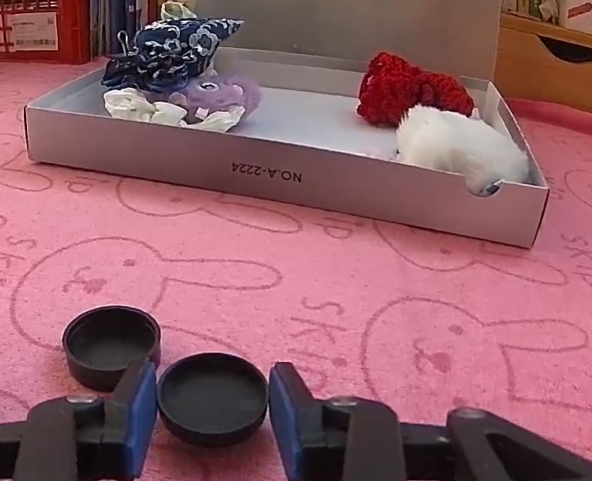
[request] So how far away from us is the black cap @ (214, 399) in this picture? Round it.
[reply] about 15 centimeters
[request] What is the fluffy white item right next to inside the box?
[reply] A red knitted item
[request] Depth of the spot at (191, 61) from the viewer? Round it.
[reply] about 36 centimeters
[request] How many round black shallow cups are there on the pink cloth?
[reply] Two
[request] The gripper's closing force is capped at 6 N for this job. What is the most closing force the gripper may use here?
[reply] The gripper may use at most 6 N of closing force.
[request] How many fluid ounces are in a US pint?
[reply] 16 fluid ounces
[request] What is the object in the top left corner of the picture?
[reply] A red plastic crate
